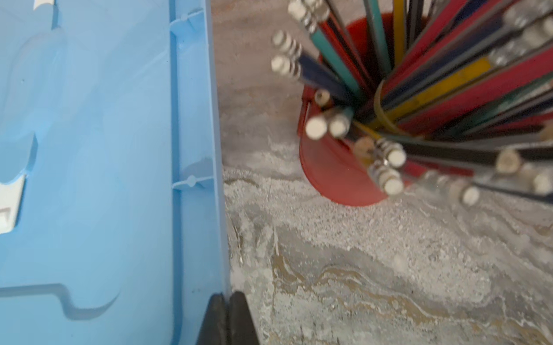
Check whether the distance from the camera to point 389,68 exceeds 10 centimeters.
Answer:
yep
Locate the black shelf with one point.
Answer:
not in the image
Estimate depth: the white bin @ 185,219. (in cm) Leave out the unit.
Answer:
not in this picture
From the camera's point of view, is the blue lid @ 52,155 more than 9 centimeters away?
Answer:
yep
